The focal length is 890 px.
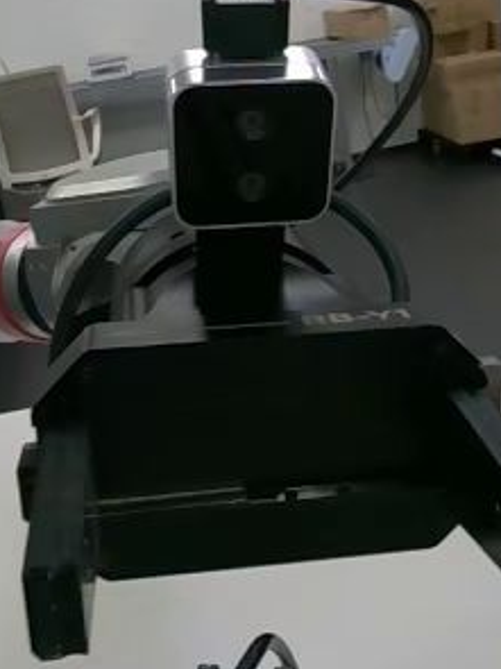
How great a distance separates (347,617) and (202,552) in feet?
1.77

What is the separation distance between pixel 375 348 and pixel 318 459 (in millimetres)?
34

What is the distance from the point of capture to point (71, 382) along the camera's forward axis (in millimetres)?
220

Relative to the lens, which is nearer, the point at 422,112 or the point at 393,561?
the point at 393,561

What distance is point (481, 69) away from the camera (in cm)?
453.2

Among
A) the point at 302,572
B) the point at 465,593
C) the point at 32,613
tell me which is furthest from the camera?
the point at 302,572

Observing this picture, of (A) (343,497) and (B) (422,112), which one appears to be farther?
(B) (422,112)

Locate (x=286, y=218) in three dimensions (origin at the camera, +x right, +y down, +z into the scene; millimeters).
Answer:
(10, -31, 240)

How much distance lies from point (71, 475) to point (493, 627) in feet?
1.94

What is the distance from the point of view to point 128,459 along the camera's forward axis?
0.759ft

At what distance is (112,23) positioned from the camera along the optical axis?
4528 millimetres

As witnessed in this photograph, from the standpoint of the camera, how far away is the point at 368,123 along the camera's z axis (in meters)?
4.86

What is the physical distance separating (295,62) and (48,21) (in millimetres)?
4660

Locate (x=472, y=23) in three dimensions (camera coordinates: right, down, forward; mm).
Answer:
(1174, -1643, 4598)

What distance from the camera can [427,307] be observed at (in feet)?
10.27

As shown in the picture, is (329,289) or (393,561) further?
(393,561)

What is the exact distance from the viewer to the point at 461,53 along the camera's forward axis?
464.0cm

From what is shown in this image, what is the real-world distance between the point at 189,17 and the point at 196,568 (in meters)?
4.67

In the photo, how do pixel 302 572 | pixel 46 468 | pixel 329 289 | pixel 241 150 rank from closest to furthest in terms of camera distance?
pixel 46 468 → pixel 241 150 → pixel 329 289 → pixel 302 572

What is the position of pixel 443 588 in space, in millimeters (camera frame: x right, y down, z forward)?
(160, 210, 754)

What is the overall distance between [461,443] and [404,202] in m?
4.25

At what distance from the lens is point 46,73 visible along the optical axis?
409.0cm

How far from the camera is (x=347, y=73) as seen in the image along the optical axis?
4.75 metres
